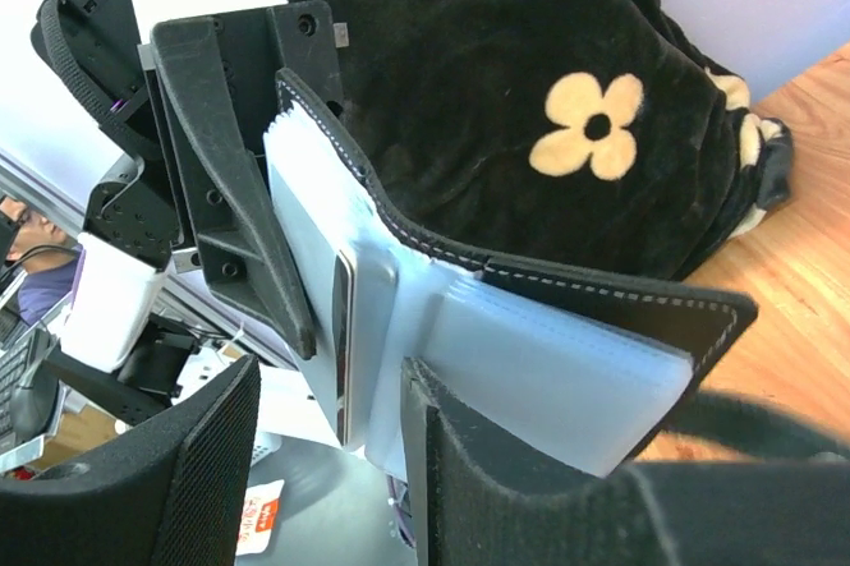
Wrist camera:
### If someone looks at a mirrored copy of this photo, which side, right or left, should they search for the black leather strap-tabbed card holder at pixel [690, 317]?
left

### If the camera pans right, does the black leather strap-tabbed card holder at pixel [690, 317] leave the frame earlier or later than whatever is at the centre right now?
later

